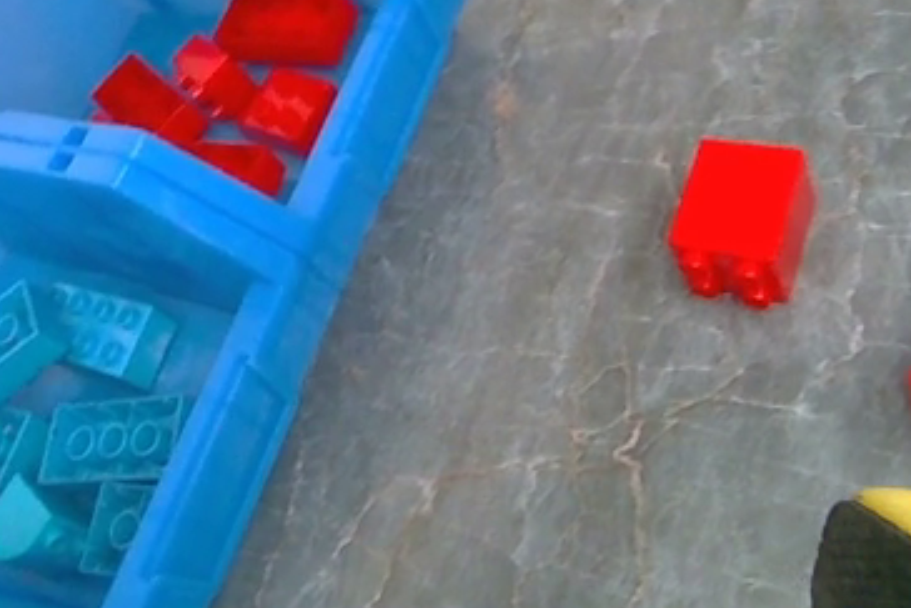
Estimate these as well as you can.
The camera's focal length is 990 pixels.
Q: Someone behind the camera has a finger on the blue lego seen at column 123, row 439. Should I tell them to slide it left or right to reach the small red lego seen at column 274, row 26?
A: right
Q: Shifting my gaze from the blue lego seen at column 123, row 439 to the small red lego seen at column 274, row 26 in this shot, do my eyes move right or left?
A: right
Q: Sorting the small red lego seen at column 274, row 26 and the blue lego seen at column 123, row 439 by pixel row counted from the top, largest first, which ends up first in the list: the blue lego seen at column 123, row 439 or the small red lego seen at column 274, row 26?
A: the blue lego
